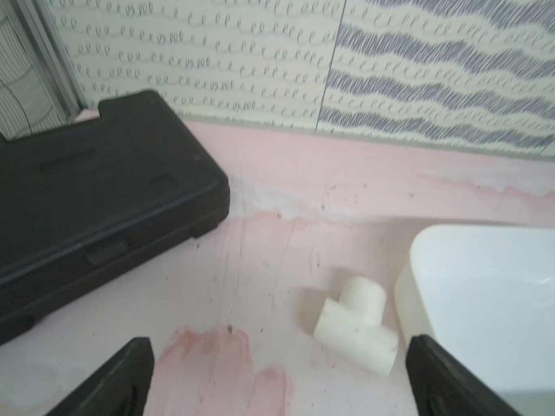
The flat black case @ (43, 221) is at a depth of 8.9 inches.
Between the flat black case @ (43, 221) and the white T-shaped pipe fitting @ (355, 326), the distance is 10.5 inches.
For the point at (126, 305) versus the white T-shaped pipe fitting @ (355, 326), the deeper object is the point at (126, 305).
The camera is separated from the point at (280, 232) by 12.4 inches.
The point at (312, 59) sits 15.4 inches from the camera.
